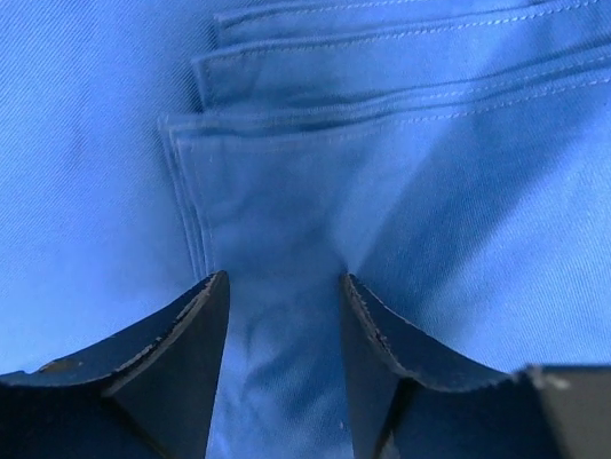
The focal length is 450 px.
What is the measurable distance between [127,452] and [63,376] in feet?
0.049

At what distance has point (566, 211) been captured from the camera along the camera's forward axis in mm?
141

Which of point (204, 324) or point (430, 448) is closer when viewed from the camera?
point (430, 448)

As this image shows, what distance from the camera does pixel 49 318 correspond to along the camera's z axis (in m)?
0.151

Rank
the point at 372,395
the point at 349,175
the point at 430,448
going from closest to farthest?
1. the point at 430,448
2. the point at 372,395
3. the point at 349,175

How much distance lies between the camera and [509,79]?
0.130 m

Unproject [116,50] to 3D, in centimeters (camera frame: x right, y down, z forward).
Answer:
(-5.1, -4.8, 12.1)

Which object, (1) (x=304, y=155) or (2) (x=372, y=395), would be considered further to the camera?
(1) (x=304, y=155)

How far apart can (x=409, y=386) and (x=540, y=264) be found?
10.4 cm

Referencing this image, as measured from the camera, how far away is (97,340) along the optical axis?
15.6cm

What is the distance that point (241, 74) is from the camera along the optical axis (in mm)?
126

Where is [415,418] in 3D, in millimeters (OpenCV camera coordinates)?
(13, 23, 54)

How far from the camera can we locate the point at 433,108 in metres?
0.133

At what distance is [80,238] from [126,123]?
0.135 ft

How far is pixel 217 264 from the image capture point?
14.6 cm

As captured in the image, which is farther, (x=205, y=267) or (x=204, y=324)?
(x=205, y=267)

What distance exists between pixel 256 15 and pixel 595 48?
0.311 feet

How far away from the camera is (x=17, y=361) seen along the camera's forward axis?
0.511 ft

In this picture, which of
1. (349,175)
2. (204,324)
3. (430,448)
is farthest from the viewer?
(349,175)

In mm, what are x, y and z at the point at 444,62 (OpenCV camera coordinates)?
(39, -47, 128)

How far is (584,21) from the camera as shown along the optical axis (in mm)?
124

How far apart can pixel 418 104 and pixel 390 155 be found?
17mm

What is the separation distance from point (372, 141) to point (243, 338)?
81 millimetres
